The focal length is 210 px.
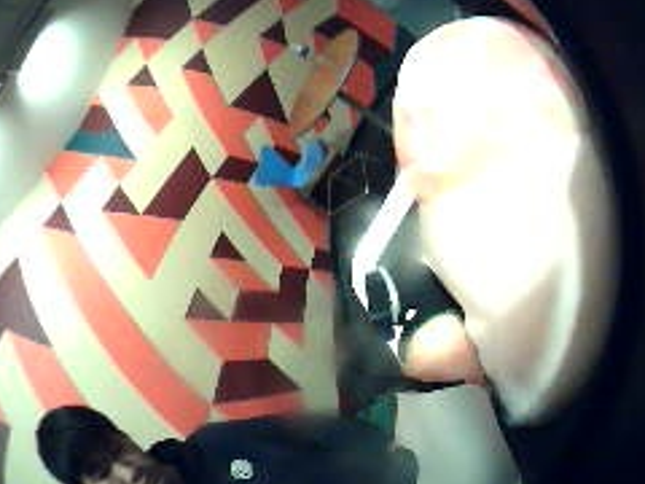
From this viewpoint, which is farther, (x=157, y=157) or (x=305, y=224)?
(x=305, y=224)

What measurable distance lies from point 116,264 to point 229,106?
1.761 meters

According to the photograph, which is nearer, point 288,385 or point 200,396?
point 200,396

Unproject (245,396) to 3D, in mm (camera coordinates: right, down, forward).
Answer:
(-352, 821, 875)

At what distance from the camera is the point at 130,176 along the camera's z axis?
3.663ft

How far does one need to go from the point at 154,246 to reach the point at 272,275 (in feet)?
2.987

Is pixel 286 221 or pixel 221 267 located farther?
pixel 286 221

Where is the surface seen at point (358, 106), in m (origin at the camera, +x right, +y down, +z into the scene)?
(0.265, -0.835, 1.180)

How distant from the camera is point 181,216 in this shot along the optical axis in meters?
1.334

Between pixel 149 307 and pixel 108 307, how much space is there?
23.2 cm

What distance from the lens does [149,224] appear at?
1.118 metres

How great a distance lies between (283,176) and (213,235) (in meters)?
0.769

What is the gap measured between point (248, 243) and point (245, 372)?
988 mm

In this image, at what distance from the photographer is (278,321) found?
1372 mm

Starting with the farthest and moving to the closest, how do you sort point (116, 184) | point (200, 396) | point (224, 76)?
point (224, 76), point (116, 184), point (200, 396)

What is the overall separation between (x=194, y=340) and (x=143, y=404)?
1.444 ft

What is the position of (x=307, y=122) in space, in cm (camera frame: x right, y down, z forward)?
(-5.2, -64.0, 103.0)

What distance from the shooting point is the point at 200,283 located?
1.166 meters

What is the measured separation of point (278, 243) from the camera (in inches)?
71.77

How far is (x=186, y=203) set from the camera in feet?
4.613

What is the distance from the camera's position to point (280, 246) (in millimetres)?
1832

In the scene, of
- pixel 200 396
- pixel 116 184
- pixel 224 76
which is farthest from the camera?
pixel 224 76

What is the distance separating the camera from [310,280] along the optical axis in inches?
71.77
